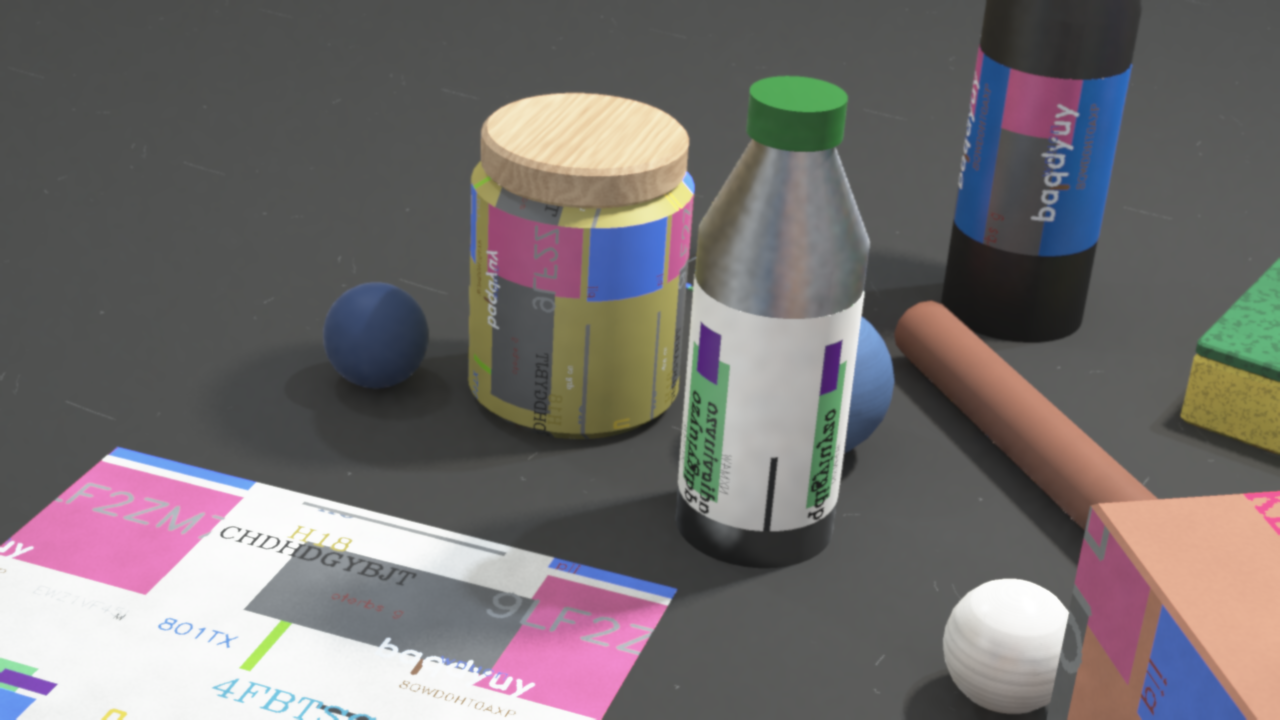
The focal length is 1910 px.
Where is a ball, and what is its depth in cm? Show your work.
Position in the image: (376, 335)
Endpoints: (323, 335), (428, 335)
Apparent size = 428 - 323 = 105 px
True size ~ 3.9 cm
Distance = focal length * true size / apparent size = 1910 * 3.9 / 105 = 70.9 cm
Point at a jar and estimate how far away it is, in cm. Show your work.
Position in the image: (578, 264)
Endpoints: (578, 438), (584, 94)
Apparent size = sqrt((584 - 578)**2 + (438 - 94)**2) = 344 px
True size ~ 12.6 cm
Distance = focal length * true size / apparent size = 1910 * 12.6 / 344 = 70.0 cm
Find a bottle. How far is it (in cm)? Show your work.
Position in the image: (773, 336)
Endpoints: (743, 566), (803, 77)
Apparent size = sqrt((803 - 743)**2 + (566 - 77)**2) = 493 px
True size ~ 16.3 cm
Distance = focal length * true size / apparent size = 1910 * 16.3 / 493 = 63.2 cm
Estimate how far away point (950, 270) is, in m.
0.80
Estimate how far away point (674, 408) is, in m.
0.72
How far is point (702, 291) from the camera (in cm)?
60.4
